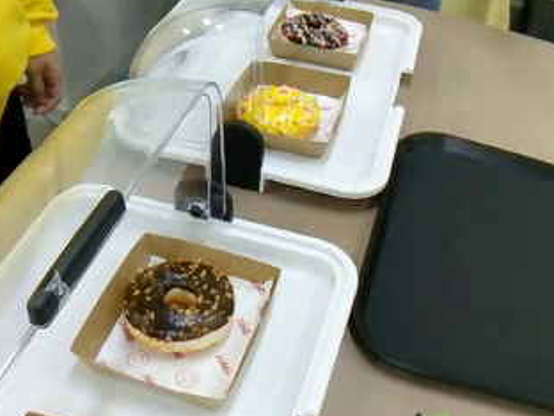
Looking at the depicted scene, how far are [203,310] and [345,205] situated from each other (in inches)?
8.46

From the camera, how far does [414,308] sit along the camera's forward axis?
569 millimetres

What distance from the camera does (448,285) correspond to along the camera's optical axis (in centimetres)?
59.4

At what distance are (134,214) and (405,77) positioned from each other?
0.457m

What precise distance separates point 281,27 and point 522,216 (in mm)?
420

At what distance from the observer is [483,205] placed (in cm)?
68.5

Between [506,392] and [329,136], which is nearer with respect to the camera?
[506,392]

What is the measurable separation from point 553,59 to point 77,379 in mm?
868

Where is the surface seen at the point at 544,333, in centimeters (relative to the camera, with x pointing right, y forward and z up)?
(25.1, 55.8, -11.1)

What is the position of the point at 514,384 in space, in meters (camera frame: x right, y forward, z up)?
(0.207, 0.515, -0.147)

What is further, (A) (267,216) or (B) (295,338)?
(A) (267,216)

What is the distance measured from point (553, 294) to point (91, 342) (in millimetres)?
436

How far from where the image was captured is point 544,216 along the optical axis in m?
0.681

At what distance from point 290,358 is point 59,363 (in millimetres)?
189

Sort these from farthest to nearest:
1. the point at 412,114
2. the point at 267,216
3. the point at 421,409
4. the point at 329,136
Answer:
the point at 412,114 > the point at 329,136 > the point at 267,216 > the point at 421,409

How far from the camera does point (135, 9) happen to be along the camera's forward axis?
1.450 m

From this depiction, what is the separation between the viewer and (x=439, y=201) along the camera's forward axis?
0.682 m

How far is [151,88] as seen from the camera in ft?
1.526

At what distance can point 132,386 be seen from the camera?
1.585ft

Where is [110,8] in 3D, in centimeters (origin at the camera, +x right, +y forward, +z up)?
(-38.2, 144.5, 48.0)

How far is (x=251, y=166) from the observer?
0.652 meters

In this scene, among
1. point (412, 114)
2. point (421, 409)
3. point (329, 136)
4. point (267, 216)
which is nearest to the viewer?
point (421, 409)
